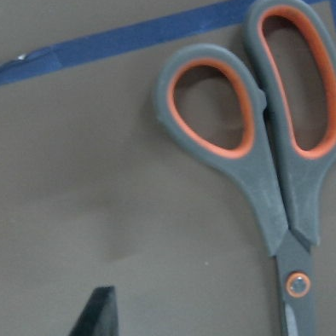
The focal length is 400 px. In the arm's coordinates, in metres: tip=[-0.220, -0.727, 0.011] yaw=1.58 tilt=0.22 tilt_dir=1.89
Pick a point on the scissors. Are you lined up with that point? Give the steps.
Scissors: pixel (285, 161)
Spot straight below the gripper: (223, 285)
Error right in the image: about 0.022 m
Error up in the image: about 0.054 m
Image right, in the arm's axes = (cos(yaw), sin(yaw)) = (cos(1.58), sin(1.58)) = (-0.009, 1.000)
Image up, in the arm's axes = (-sin(yaw), cos(yaw)) = (-1.000, -0.009)
Move = error right * image right + error up * image up = 0.022 * (-0.009, 1.000) + 0.054 * (-1.000, -0.009) = (-0.054, 0.022) m
New position = tip + move = (-0.220, -0.727) + (-0.054, 0.022) = (-0.274, -0.705) m
Distance to move = sqrt((-0.054)^2 + 0.022^2) = 0.058 m
Lined up (within 0.02 m)? 0.058 >= 0.02, so no
